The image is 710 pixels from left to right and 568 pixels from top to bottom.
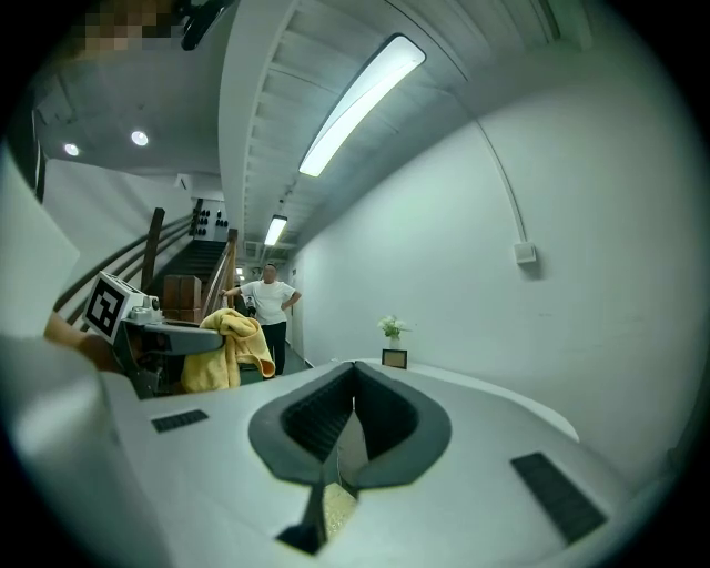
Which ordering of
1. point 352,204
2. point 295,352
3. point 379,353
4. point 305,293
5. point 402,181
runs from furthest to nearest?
point 295,352, point 305,293, point 352,204, point 379,353, point 402,181

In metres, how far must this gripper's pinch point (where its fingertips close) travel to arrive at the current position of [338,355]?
1.92

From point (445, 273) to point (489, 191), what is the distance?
49.9cm

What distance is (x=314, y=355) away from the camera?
2488mm

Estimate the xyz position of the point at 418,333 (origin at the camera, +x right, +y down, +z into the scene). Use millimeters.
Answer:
(403, 328, 1003)

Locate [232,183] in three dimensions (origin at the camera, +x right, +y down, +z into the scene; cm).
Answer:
(-129.6, -103.7, 139.1)

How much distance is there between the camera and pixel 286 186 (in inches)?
75.85

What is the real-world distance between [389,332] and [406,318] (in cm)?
19.3

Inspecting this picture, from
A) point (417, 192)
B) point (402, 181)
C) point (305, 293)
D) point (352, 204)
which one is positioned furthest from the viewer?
point (305, 293)

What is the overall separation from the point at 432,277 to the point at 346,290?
0.98m

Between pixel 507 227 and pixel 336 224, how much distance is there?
174.3 centimetres

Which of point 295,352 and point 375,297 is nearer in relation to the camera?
point 375,297

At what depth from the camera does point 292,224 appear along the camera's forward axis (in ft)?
10.08

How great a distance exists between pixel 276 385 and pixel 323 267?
2265 millimetres

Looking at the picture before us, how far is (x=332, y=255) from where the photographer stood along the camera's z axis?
206.4 centimetres

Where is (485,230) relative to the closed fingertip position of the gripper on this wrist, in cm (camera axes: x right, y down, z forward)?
(65.3, -30.9, 58.7)

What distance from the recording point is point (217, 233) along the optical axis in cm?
553.4

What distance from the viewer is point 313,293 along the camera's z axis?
8.428 feet

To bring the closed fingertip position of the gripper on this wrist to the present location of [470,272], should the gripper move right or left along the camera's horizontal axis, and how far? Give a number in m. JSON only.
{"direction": "right", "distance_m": 0.597}

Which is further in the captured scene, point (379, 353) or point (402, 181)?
point (379, 353)

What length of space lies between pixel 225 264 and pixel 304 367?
2.08 metres

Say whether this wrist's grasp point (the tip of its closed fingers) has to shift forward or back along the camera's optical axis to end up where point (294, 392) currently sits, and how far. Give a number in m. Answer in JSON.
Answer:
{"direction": "back", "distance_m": 0.040}

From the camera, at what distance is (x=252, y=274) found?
17.257 ft

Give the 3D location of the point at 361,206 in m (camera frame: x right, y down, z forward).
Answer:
(0.058, -0.744, 1.587)

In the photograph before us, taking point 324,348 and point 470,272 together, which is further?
point 324,348

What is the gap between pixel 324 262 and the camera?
2.25 metres

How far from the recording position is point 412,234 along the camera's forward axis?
107.8 centimetres
